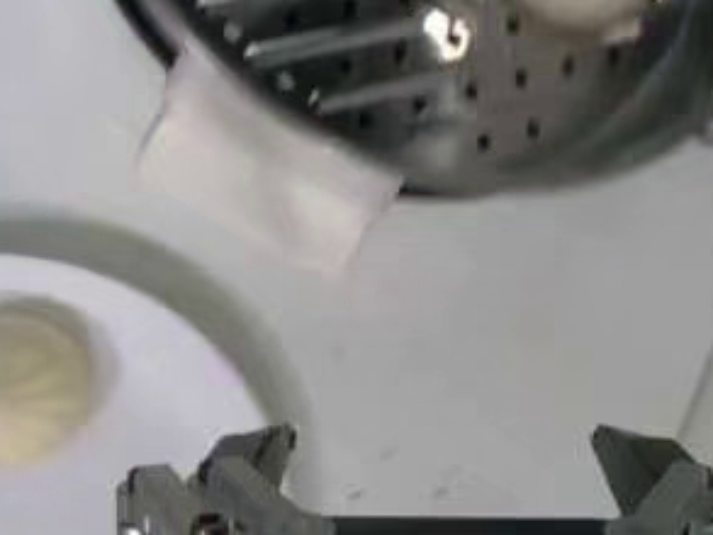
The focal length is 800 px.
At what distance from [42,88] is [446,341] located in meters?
0.267

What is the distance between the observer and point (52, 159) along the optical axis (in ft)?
1.420

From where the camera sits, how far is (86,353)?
42.9 cm

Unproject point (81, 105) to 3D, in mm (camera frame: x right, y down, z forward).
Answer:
(-147, -87, 435)

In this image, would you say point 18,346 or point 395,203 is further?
point 395,203

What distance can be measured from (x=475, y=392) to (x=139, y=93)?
0.860ft

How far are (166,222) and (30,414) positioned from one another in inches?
4.82

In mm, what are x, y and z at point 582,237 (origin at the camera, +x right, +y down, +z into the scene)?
(145, -20, 503)

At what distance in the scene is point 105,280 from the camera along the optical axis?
41.8cm

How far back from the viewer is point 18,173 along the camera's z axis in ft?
1.409

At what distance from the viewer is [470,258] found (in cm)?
48.7

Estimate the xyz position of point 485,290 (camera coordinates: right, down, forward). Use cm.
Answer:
(8.0, 1.4, 48.9)

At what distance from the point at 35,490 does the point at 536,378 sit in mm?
294

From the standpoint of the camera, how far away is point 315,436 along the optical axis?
0.468 m

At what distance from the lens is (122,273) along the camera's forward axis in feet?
1.450

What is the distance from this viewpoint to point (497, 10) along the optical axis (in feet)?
1.132

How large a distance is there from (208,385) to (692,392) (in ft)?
1.046

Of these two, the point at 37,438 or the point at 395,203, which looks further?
the point at 395,203

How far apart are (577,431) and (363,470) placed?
0.142m

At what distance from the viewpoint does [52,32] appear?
431mm
